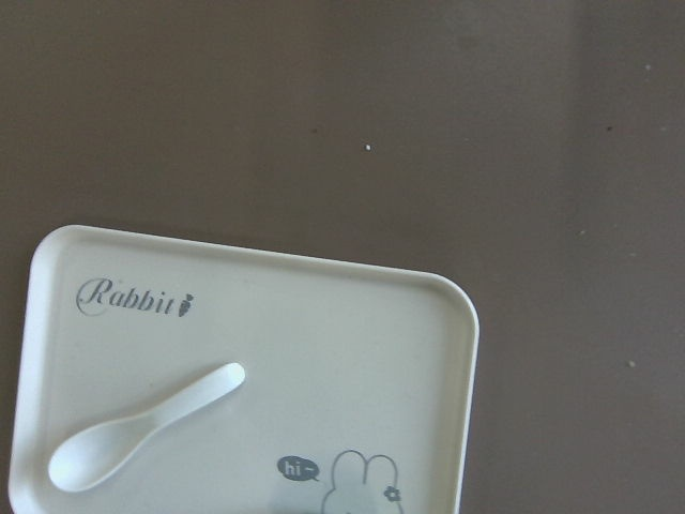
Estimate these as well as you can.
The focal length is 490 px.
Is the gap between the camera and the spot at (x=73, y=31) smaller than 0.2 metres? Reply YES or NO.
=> NO
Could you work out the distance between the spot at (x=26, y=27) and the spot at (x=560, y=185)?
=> It comes to 0.394 metres.
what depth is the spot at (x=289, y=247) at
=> Roughly 0.334 metres from the viewpoint.
